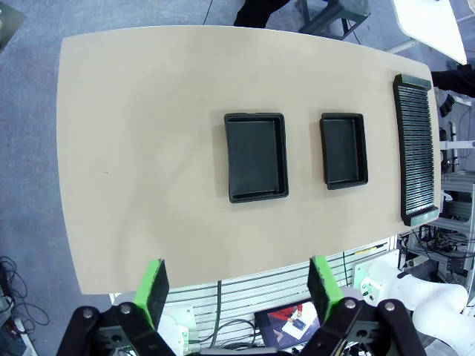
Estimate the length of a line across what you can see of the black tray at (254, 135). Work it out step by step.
Physical size ~ 18.8 cm
Opposite edges: (253, 113), (259, 199)
Apparent size = sqrt((259 - 253)**2 + (199 - 113)**2) = 86 px
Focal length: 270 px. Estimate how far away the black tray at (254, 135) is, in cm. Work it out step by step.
Depth = focal length * physical size / apparent size = 270 * 18.8 / 86 = 59.0 cm
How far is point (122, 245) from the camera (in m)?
0.534
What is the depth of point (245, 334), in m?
0.782
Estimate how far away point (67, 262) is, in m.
1.284
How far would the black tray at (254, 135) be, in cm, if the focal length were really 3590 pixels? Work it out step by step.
Depth = focal length * physical size / apparent size = 3590 * 18.8 / 86 = 784.8 cm
